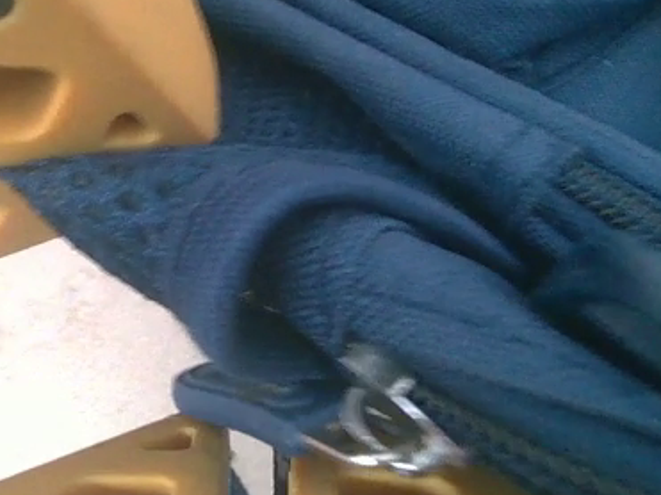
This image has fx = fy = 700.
Find the distance between point (316, 321) and the camera. Report lengths in cm. Answer: 6.5
Say the depth of point (533, 43). Report lengths in cm. Answer: 11.9
Quick one: depth of point (599, 15), in cm? Answer: 12.4
Say the depth of point (316, 440). Report lengths in cm. Answer: 7.6
How much greater is the camera distance to point (626, 57) than to point (373, 335), in cm? Answer: 6.4
Tell me the distance from the camera to point (73, 332). Report lengths in cm. Answer: 20.2
